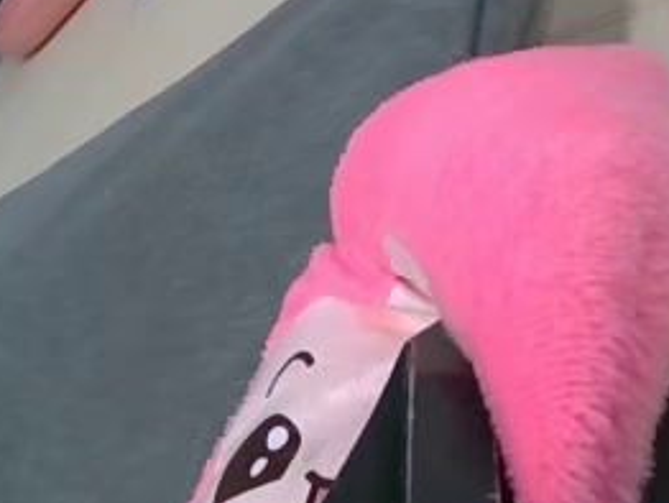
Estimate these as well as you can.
Point (335, 16) appears at a camera distance of 0.282 m.
Between point (300, 412) and point (144, 294), the lens is nearest to point (300, 412).
Of point (527, 389) and point (420, 307), the one with the larger depth is point (420, 307).
Comparing point (282, 450) with point (197, 126), the nearer to the camera is point (282, 450).
The distance of point (420, 307) from point (527, 389) is about 0.042 m.
